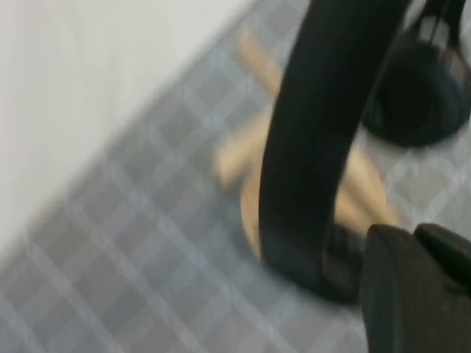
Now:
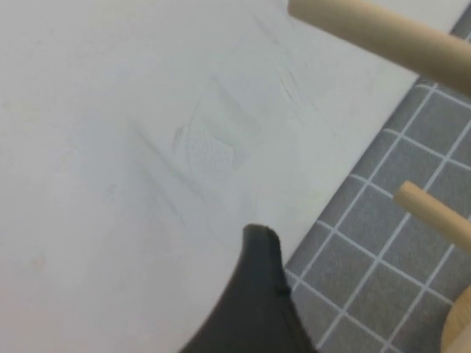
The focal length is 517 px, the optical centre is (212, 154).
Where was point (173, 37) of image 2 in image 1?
out of view
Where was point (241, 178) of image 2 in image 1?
[121, 23]
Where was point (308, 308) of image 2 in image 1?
[154, 150]
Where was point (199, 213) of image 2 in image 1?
[77, 44]
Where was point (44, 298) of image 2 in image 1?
out of view
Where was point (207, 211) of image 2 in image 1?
[84, 45]
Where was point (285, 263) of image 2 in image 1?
[142, 113]
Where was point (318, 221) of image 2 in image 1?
[178, 82]
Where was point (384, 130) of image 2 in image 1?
[249, 16]
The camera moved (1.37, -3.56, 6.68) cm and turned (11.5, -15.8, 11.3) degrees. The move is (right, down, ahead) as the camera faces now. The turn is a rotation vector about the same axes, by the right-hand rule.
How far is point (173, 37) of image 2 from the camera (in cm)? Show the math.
Match in image 1: out of view, so can't triangulate
Depth by eye: about 33.5 cm
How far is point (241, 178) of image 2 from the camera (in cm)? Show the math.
Match in image 1: (121, 23)
Lens distortion: small
Without the rotation = (121, 23) rotated by (-11.5, 15.8, -11.3) degrees = (252, 136)
Disparity in y = 136 - 178 = -42 px
Pixels from centre = 136 - 154 = -18 px
Depth = (focal length * move down - pixels from centre * move ahead) / disparity = (517 * (-3.56) - (-18) * 6.68) / (-42) = (-1840.52 - (-120.24)) / (-42) = -1720.28 / (-42) = 41.0 cm
